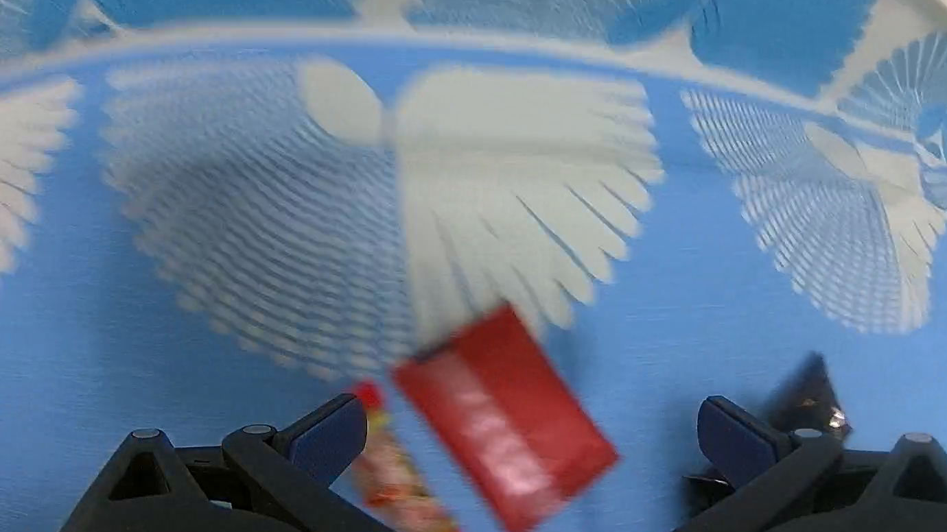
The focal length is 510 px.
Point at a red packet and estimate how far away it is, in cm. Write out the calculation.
Pixel: (507, 424)
Edges: (453, 457), (561, 379)
Apparent span = sqrt((561 - 453)^2 + (457 - 379)^2) = 133 px
True span: about 5.0 cm
Depth = focal length * true span / apparent span = 510 * 5.0 / 133 = 19.2 cm
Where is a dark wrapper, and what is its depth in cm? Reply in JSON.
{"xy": [810, 400], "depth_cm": 22.6}
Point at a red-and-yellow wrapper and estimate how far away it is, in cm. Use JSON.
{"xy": [396, 477], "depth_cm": 16.6}
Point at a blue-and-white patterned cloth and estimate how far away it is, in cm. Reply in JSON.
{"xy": [685, 312], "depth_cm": 22.1}
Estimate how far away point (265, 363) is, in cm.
16.5
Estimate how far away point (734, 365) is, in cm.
22.1
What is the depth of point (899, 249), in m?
0.282
